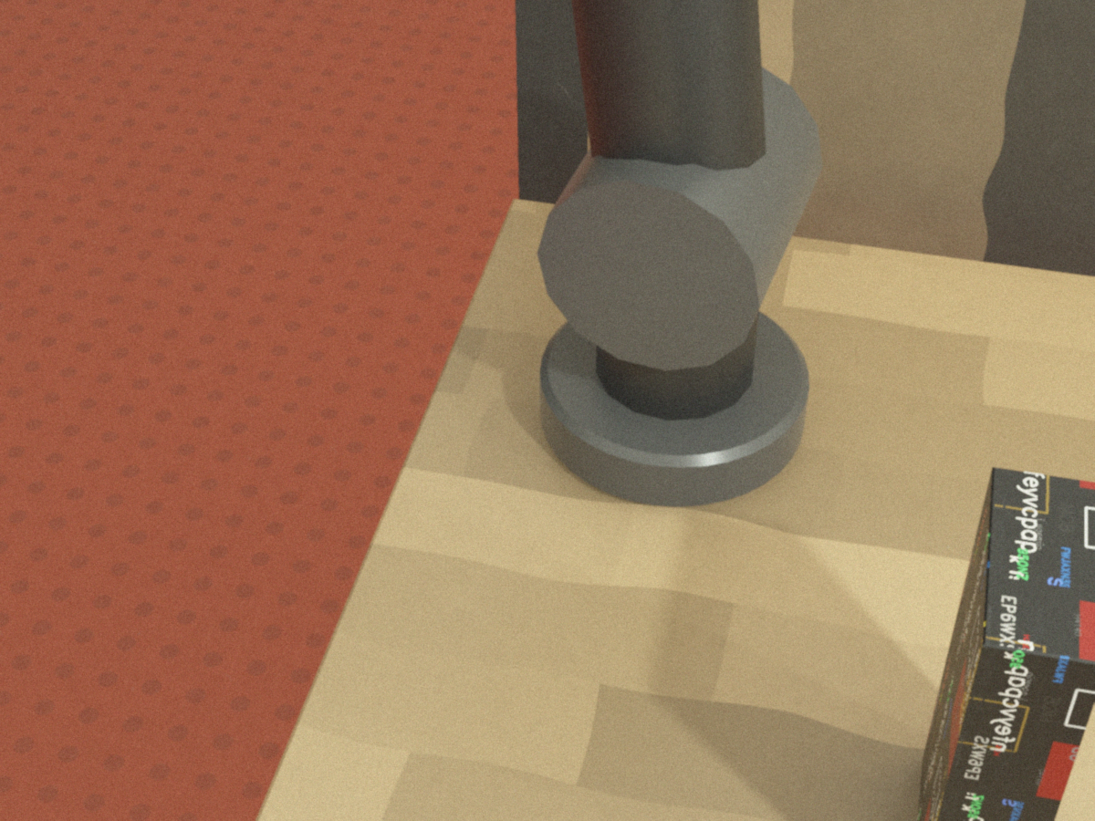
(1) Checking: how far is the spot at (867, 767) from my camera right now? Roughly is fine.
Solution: approximately 74cm
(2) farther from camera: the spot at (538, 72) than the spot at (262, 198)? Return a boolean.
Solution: false
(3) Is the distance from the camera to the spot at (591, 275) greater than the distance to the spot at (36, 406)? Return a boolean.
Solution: false
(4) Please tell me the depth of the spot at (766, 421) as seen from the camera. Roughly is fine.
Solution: approximately 85cm
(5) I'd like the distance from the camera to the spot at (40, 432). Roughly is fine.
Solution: approximately 215cm
